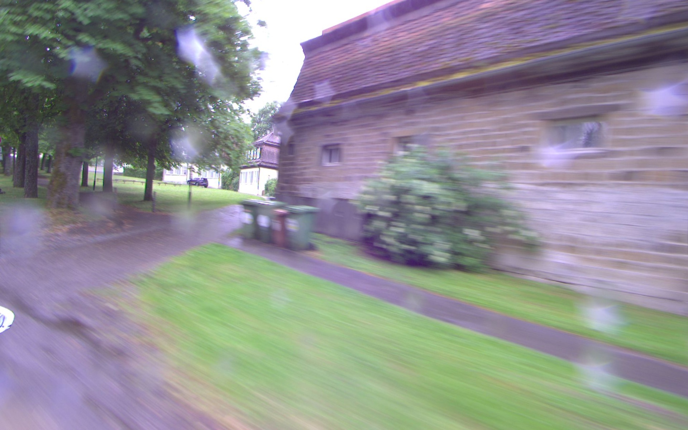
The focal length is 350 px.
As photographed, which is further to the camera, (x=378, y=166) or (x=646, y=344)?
(x=378, y=166)

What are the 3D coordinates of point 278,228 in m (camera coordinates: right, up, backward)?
(-1.68, -0.10, -8.91)

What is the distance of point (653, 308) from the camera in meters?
6.14

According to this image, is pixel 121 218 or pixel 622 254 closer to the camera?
pixel 622 254

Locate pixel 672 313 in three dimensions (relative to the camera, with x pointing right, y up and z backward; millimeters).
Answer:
(5492, -1435, -5944)

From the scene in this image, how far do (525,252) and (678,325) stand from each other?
282 cm

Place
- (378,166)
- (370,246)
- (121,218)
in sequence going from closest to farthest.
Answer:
1. (370,246)
2. (378,166)
3. (121,218)

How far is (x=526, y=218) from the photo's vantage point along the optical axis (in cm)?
732

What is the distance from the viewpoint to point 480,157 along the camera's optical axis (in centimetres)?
837

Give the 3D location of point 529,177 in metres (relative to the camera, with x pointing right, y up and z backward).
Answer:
(3.94, 0.97, -7.59)

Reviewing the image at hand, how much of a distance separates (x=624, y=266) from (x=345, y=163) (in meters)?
7.70

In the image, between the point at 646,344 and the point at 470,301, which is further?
the point at 470,301

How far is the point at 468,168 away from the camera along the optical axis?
24.6 ft

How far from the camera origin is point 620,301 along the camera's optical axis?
6.43m

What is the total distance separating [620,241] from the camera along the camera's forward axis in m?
6.47

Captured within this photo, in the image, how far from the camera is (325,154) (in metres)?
12.6

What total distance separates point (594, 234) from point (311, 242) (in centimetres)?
597

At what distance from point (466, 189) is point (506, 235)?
1.39 metres

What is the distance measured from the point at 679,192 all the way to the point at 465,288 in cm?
384

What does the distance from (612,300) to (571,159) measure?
269 cm

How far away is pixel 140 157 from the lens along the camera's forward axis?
2946 cm

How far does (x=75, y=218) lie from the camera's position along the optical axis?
10218 millimetres

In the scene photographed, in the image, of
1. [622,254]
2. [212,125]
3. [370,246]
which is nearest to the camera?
[622,254]
